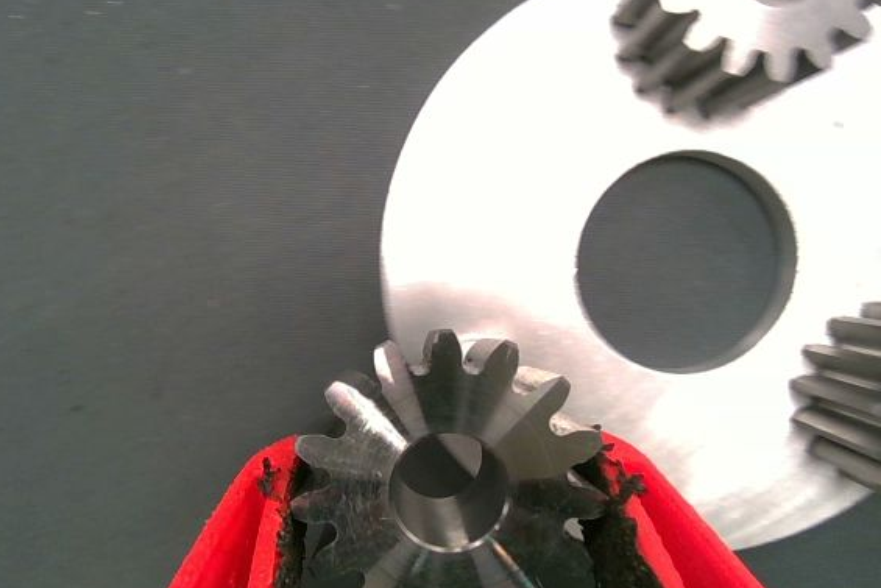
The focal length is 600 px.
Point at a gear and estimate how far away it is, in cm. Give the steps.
Position in the image: (487, 493)
Opposite edges: (344, 431), (564, 555)
Size in the image = √((564 − 344)² + (555 − 431)²) = 253 px
Physical size ≈ 3.3 cm
Distance = focal length × physical size ÷ size in the image = 600 × 3.3 ÷ 253 = 7.8 cm
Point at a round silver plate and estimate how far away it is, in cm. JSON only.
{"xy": [532, 122], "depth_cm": 13.2}
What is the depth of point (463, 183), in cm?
13.3
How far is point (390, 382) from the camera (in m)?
0.08
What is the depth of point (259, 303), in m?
0.14
